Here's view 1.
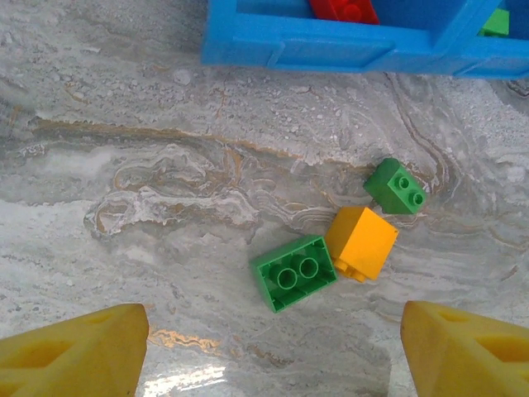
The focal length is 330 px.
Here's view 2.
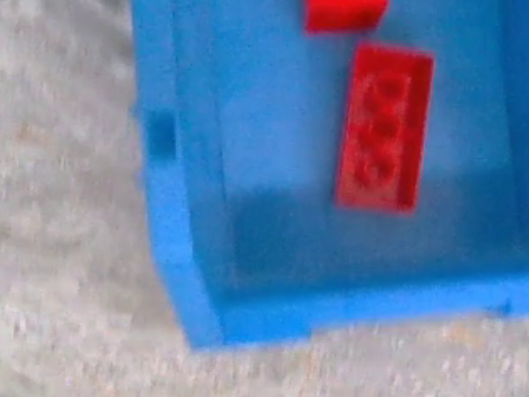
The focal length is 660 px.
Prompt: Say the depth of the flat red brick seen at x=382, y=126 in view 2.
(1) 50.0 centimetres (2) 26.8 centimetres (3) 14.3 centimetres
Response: (2)

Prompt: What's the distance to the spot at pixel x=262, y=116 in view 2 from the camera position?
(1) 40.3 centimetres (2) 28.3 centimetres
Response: (2)

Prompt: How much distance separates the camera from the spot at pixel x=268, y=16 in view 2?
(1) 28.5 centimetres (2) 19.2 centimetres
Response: (1)

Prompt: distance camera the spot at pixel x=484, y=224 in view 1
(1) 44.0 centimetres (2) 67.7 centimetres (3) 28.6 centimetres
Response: (3)

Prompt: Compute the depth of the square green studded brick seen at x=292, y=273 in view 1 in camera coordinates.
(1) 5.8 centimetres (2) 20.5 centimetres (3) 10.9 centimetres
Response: (2)

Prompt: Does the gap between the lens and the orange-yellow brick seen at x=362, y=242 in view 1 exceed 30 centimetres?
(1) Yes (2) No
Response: (2)

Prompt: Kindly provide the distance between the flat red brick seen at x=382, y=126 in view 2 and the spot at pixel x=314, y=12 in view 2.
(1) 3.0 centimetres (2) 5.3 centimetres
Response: (2)

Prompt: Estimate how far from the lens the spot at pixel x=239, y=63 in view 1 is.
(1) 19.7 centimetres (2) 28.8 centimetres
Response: (1)

